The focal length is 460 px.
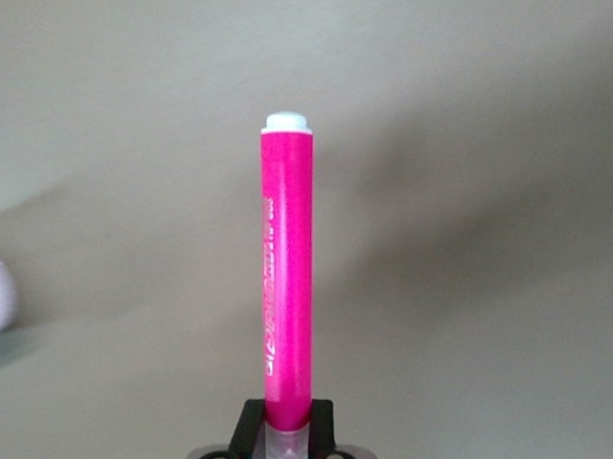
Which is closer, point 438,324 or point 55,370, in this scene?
point 438,324

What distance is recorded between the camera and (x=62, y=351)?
311 millimetres

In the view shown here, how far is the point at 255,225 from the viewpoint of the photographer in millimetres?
265

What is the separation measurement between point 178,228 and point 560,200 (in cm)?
21.6

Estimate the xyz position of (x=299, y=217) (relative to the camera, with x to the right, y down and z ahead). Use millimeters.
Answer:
(-2, -3, 132)

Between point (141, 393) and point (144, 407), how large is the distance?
1.2 cm

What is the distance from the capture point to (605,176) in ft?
0.79

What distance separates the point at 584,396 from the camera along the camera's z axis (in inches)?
10.90

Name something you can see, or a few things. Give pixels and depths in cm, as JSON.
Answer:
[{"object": "marker", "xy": [285, 273], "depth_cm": 13.4}]

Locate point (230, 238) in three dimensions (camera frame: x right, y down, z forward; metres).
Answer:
(-0.044, 0.005, 0.269)

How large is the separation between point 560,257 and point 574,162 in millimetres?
53

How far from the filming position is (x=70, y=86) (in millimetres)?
255

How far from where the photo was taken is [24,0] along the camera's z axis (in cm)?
24.4

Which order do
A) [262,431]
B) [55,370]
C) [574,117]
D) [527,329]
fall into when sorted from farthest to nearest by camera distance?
[55,370] > [527,329] > [574,117] > [262,431]

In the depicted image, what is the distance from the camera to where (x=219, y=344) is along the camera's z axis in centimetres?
29.4

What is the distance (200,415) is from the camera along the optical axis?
0.31 m

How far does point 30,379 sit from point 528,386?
1.115 ft

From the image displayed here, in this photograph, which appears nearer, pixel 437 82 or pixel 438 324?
pixel 437 82
